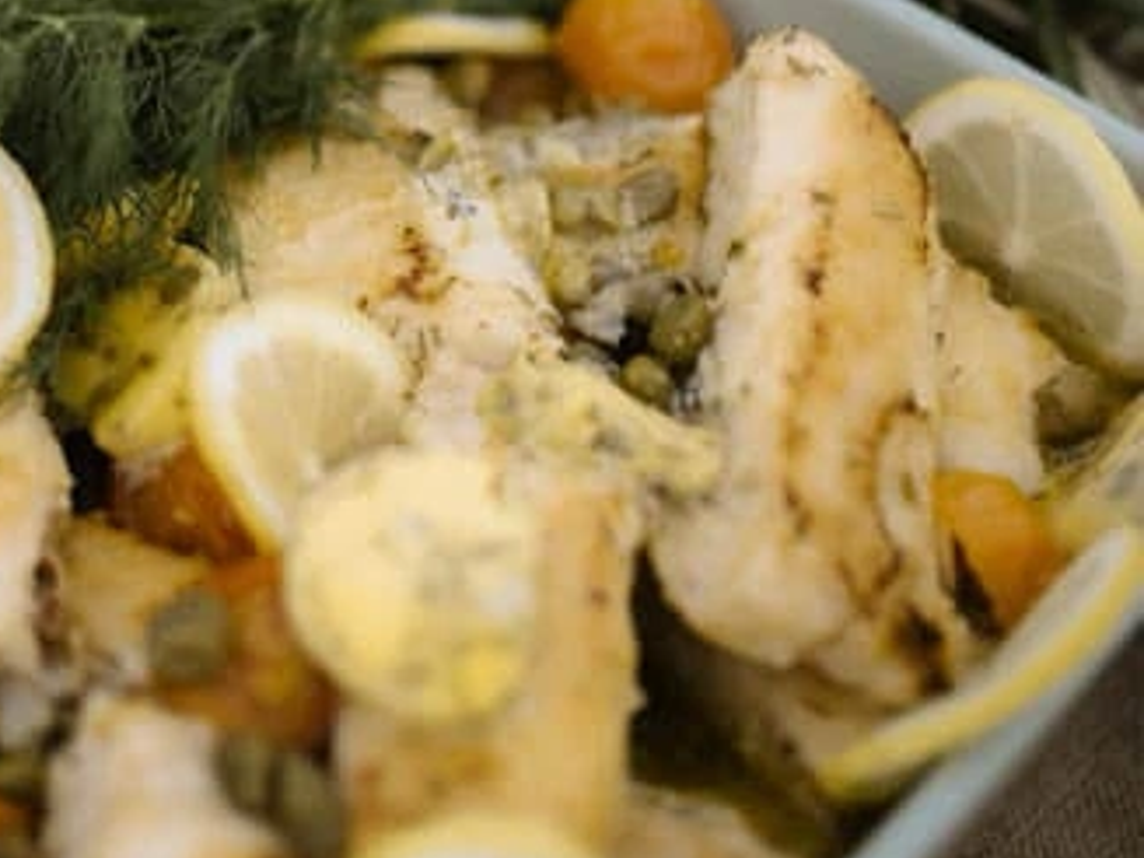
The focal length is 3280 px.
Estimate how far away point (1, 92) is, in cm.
49.0
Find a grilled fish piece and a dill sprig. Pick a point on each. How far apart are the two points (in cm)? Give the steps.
Grilled fish piece: pixel (820, 390), depth ≈ 45.8 cm
Dill sprig: pixel (1, 68), depth ≈ 49.1 cm
Offset in the image plane ≈ 12.5 cm
Depth offset = 49.1 - 45.8 = 3.3 cm
Total distance = √(offset in the image plane² + depth offset²) = √(12.5² + 3.3²) = 12.9 cm
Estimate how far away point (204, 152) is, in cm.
50.3
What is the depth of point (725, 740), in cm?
46.5
